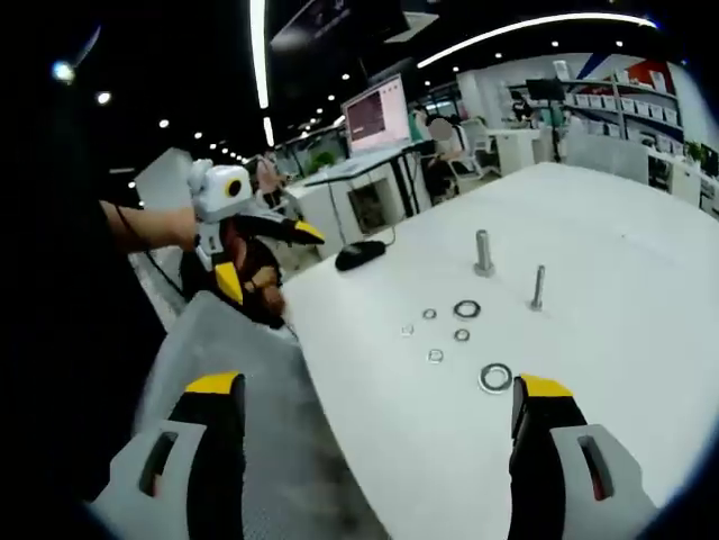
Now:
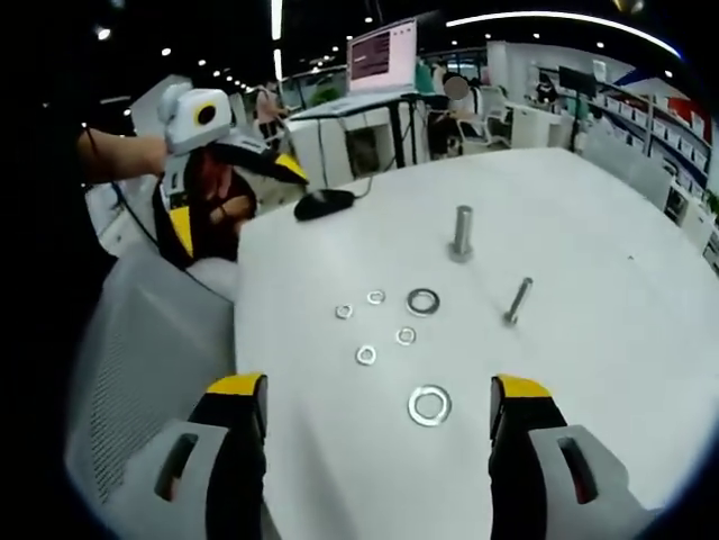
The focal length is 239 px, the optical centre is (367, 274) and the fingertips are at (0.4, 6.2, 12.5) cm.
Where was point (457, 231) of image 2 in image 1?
[479, 252]
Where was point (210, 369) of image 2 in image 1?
[289, 397]
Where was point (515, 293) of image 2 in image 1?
[534, 283]
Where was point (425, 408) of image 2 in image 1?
[492, 381]
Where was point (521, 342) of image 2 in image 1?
[550, 321]
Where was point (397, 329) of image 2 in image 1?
[452, 332]
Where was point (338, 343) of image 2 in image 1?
[408, 354]
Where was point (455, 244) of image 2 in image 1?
[480, 263]
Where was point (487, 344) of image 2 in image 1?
[523, 328]
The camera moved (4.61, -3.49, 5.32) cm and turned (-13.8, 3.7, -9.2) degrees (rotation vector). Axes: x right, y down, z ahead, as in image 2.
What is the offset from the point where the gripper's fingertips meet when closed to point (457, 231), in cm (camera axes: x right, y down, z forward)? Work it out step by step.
Match in image 1: (479, 252)
Lens distortion: too large to triangulate
Depth ≈ 25.0 cm
Right of the camera ≈ 10.0 cm
Down from the camera ≈ -4.9 cm
Offset = (right, down, depth) - fingertips = (10.0, -4.9, 25.0) - (0.4, 6.2, 12.5) = (9.6, -11.1, 12.5) cm
Is that point where the fingertips would close? no
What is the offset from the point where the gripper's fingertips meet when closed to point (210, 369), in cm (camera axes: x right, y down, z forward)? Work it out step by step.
Match in image 1: (289, 397)
Lens distortion: too large to triangulate
Depth ≈ 19.9 cm
Right of the camera ≈ -16.6 cm
Down from the camera ≈ 10.0 cm
Offset = (right, down, depth) - fingertips = (-16.6, 10.0, 19.9) - (0.4, 6.2, 12.5) = (-17.0, 3.8, 7.4) cm
Is that point where the fingertips would close? no
